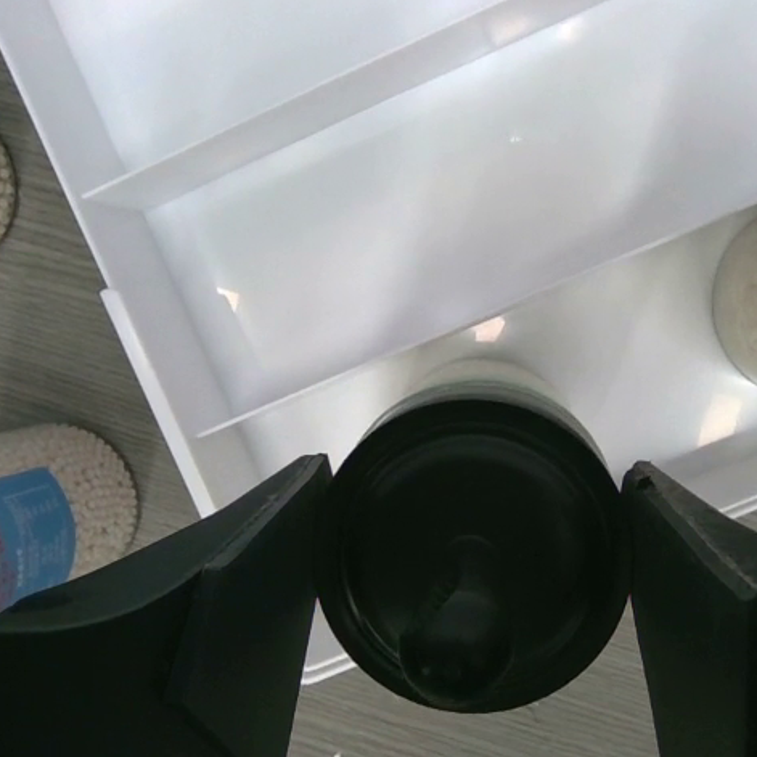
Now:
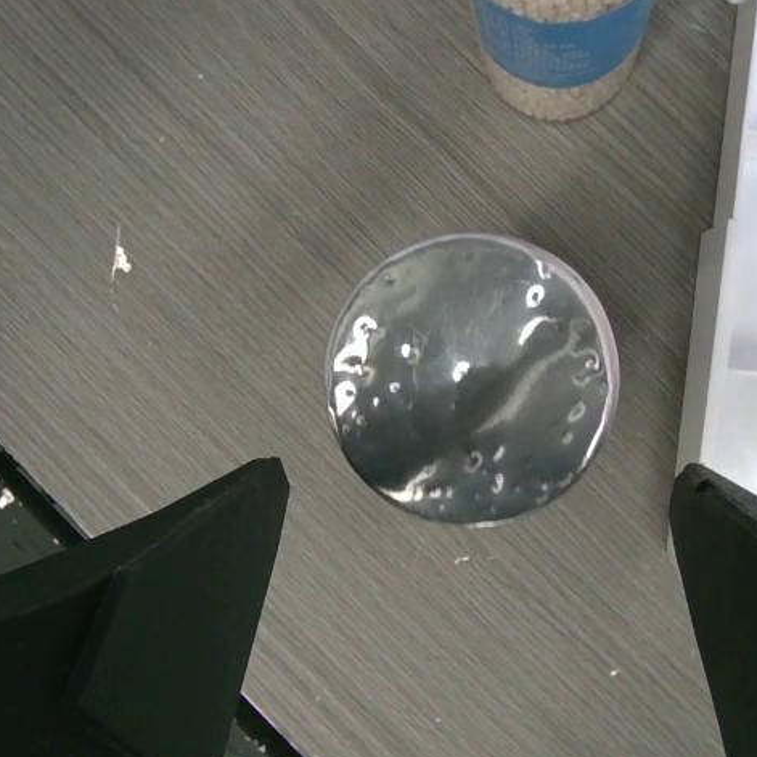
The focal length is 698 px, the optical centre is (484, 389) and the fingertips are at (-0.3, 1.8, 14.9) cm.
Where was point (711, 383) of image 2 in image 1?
[176, 461]
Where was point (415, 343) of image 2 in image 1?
out of view
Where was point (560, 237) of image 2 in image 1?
[45, 367]
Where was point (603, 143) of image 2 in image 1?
[34, 258]
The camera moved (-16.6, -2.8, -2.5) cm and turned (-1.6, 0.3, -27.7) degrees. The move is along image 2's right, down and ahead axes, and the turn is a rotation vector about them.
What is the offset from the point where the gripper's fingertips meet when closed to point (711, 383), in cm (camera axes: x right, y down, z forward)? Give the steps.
Same point in image 1: (176, 461)
Lens distortion: small
With the camera's turn undone = (176, 461) rotated by (1.6, -0.3, 27.7) degrees = (178, 290)
Parallax in x = 178 - 711 = -533 px
Pixels from centre = 178 - 484 = -306 px
Depth = (focal length * move right - pixels from centre * move ahead) / parallax = (698 * (-16.6) - (-306) * (-2.5)) / (-533) = (-11586.8 - 765) / (-533) = -12351.8 / (-533) = 23.2 cm
Right of the camera = (x - centre x) * depth / focal length = (711 - 484) * 23.2 / 698 = 7.5 cm
Down from the camera = (y - centre y) * depth / focal length = (383 - 389) * 23.2 / 698 = -0.2 cm
Offset = (right, down, depth) - fingertips = (7.5, -0.2, 23.2) - (-0.3, 1.8, 14.9) = (7.8, -2.0, 8.3) cm
Between the fingers? no
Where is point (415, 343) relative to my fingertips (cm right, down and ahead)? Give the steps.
Same point in image 1: out of view, so can't triangulate
Depth: about 13.1 cm
Right of the camera = (x - centre x) * depth / focal length = (415 - 484) * 13.1 / 698 = -1.3 cm
Down from the camera = (y - centre y) * depth / focal length = (343 - 389) * 13.1 / 698 = -0.9 cm
Offset = (right, down, depth) - fingertips = (-1.3, -0.9, 13.1) - (-0.3, 1.8, 14.9) = (-1.0, -2.7, -1.8) cm
Between the fingers? no
